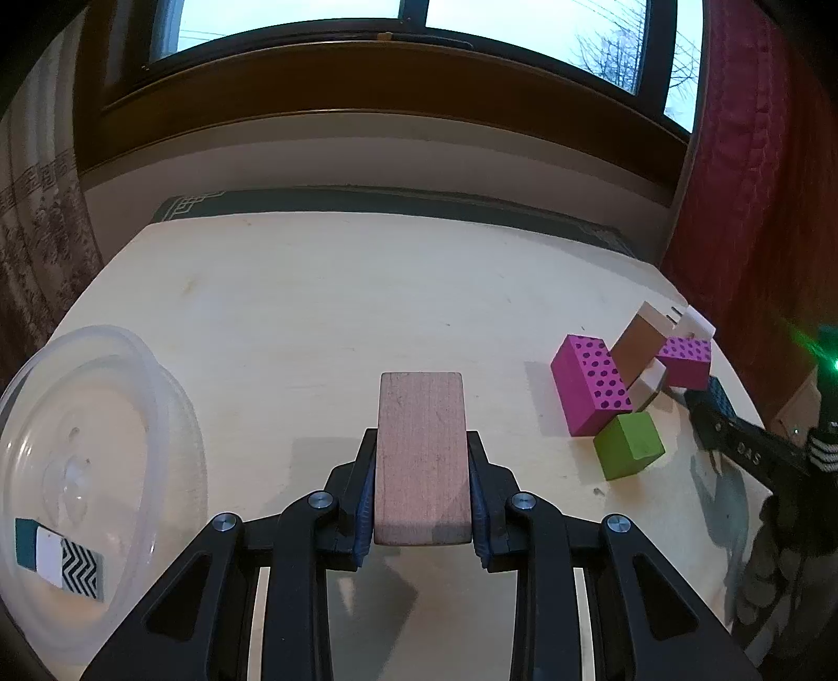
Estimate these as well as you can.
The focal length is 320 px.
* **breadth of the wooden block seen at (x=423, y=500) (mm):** 27
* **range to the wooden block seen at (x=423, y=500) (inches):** 3
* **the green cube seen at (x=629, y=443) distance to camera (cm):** 14
